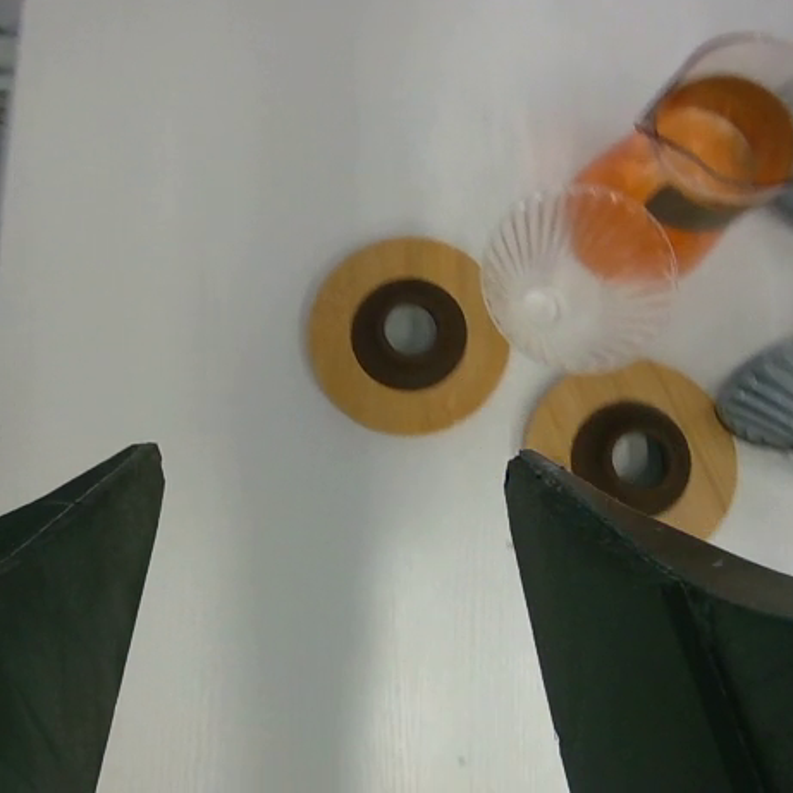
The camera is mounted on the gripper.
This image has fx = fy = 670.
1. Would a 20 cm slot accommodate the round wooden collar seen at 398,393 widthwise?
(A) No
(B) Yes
B
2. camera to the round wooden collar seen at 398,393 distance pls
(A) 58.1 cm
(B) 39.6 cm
B
